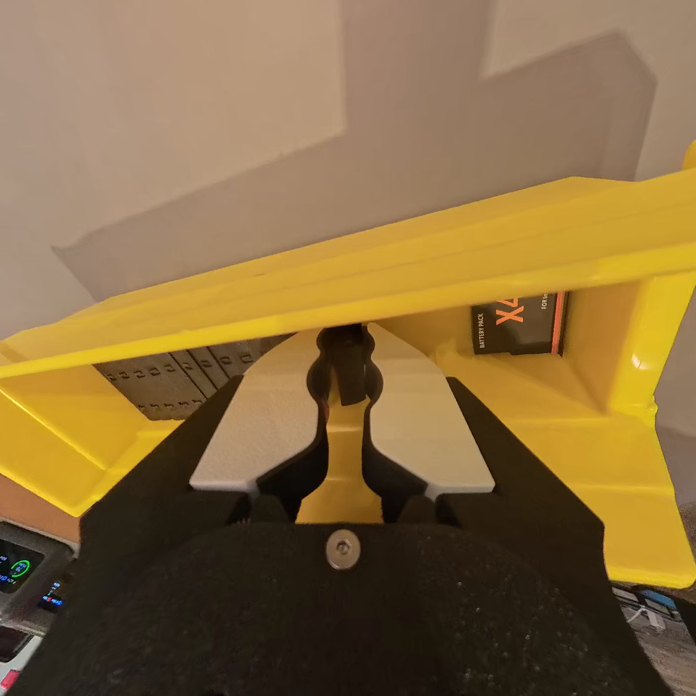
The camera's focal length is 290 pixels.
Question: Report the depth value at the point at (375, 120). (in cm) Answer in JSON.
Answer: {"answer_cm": 11.5}

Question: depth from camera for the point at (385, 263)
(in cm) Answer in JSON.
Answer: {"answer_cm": 7.0}

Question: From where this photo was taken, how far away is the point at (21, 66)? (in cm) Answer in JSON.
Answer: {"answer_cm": 12.8}

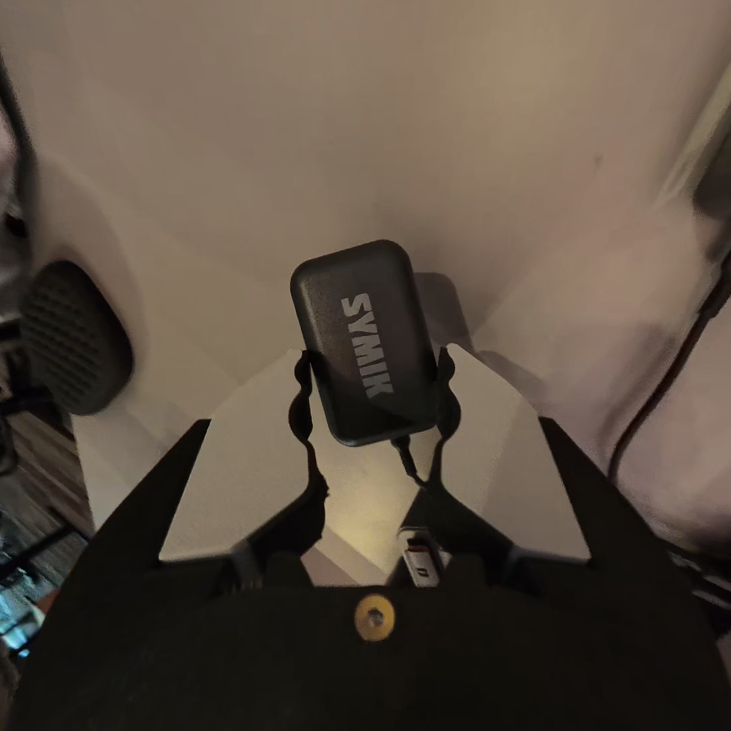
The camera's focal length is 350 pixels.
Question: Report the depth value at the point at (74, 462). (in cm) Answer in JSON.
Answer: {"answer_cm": 238.2}

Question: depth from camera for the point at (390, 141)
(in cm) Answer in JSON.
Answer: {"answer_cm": 17.1}

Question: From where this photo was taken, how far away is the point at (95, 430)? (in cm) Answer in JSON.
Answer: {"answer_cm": 44.5}

